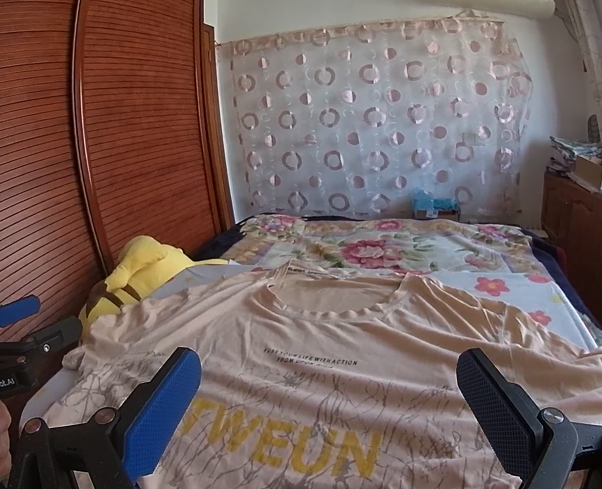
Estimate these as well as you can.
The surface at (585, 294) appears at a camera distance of 107cm.
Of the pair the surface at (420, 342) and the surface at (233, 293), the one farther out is the surface at (233, 293).
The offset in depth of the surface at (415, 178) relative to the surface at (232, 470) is 177cm.
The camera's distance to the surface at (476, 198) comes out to 183cm.
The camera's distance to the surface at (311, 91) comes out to 197cm.
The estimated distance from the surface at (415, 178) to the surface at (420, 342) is 188cm.
